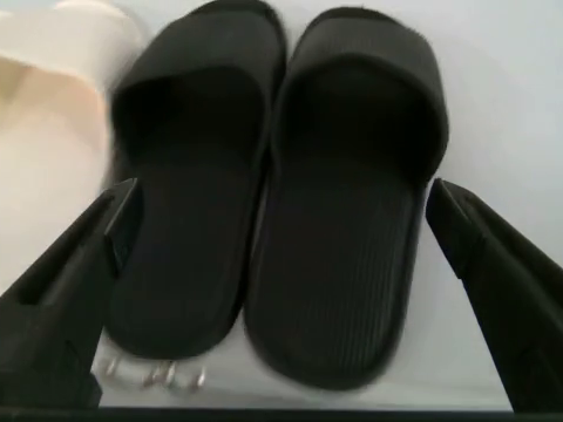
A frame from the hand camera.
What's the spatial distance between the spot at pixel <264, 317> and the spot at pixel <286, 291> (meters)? roughly 0.02m
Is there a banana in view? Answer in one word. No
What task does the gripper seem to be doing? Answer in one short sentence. It seems to be reaching to pick up or arrange a pair of slippers.
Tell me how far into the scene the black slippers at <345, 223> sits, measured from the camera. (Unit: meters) roughly 0.23m
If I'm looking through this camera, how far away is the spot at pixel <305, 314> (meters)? roughly 0.21m
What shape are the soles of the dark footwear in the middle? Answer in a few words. Long with rounded ends
